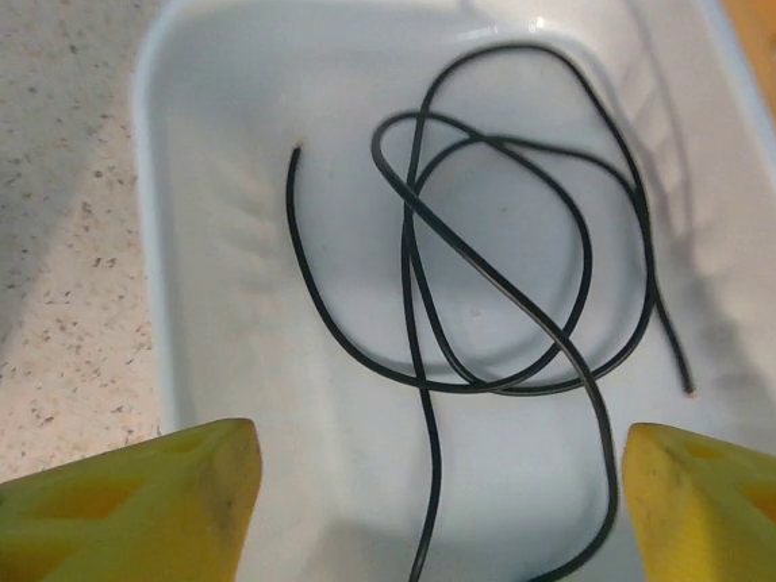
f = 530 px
How do I reposition the tool tip sideways and up or down so it's aimed at the white tray @ (x=230, y=69)?
[A] right by 0.073 meters, then down by 0.049 meters
[B] right by 0.073 meters, then up by 0.049 meters
[C] left by 0.073 meters, then up by 0.049 meters
[D] left by 0.073 meters, then down by 0.049 meters
Answer: C
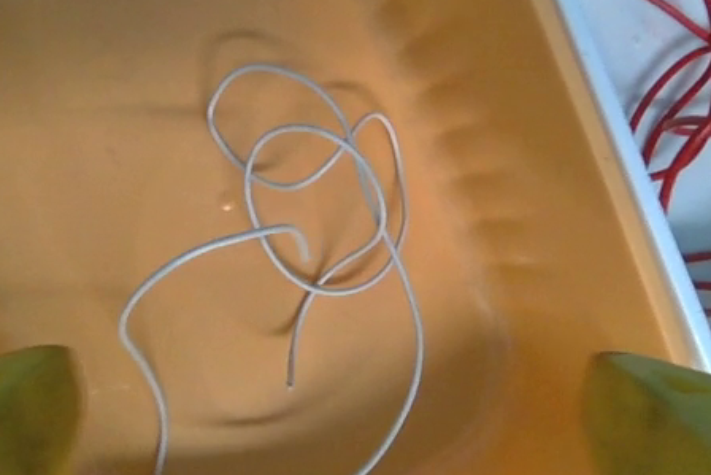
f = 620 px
How do I reposition the tool tip sideways and up or down so it's aimed at the white tub @ (x=629, y=26)?
[A] left by 0.113 meters, then up by 0.011 meters
[B] right by 0.113 meters, then up by 0.011 meters
Answer: B
